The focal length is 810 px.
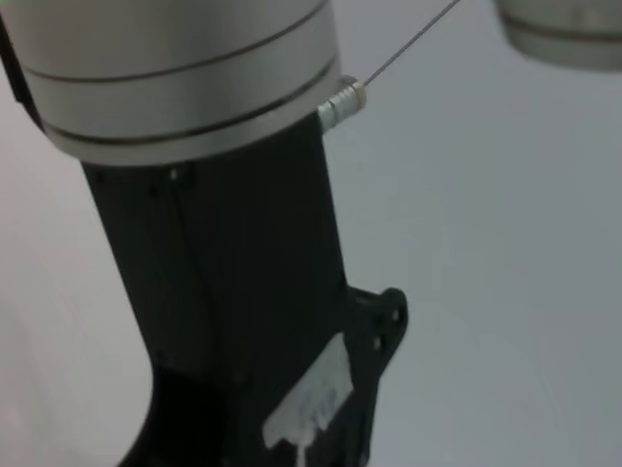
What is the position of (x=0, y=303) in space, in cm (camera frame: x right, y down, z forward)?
(-9.0, 2.0, 23.3)

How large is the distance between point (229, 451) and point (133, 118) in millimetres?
52

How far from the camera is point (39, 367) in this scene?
236 millimetres

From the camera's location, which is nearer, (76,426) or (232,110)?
(232,110)

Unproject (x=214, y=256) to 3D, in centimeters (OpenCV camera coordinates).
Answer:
(-1.2, 0.3, 10.4)

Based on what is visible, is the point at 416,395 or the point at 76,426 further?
the point at 416,395

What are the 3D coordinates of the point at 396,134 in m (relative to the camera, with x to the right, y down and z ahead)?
(0.042, -0.049, 0.404)

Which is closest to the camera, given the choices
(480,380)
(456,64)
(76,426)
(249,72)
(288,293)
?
(249,72)

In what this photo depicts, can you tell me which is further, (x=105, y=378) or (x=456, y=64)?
(x=456, y=64)

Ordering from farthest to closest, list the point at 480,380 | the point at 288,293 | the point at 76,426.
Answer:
the point at 480,380 > the point at 76,426 > the point at 288,293

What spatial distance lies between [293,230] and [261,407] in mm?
27

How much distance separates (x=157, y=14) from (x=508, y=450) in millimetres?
389

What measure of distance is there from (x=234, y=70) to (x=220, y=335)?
0.037 m

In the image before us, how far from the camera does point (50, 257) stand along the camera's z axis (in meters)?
0.248

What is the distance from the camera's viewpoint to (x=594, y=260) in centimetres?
42.6

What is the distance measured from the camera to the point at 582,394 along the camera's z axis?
1.357 ft

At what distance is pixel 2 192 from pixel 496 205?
272mm

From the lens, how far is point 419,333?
47.7 centimetres

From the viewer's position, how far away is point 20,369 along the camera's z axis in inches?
9.12

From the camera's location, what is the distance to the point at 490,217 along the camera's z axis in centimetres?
44.2

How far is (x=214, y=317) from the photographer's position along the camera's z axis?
0.351 feet

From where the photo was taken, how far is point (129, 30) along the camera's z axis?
86mm

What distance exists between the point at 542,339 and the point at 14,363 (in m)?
0.290
